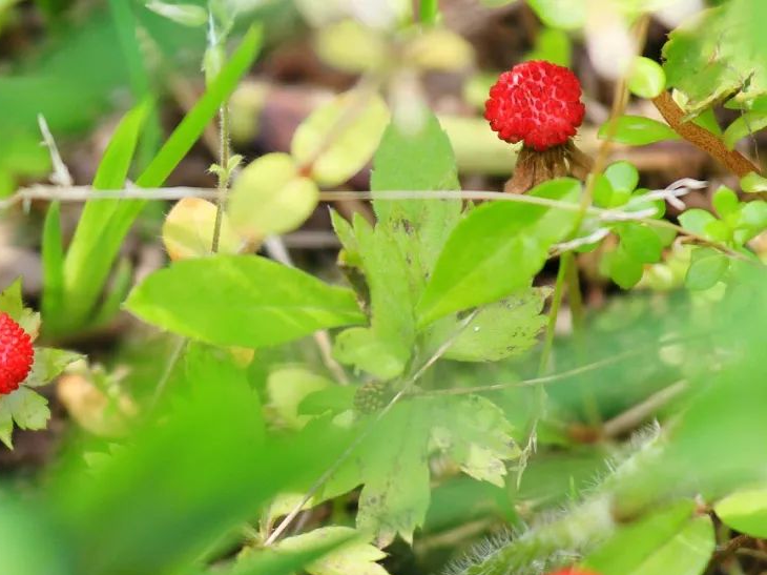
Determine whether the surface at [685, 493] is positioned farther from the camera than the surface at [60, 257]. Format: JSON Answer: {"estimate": false}
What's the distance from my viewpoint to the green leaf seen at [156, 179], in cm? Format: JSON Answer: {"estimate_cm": 24}
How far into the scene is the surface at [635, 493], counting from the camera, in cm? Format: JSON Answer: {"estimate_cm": 21}
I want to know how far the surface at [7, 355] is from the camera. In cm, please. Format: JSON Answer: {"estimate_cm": 23}
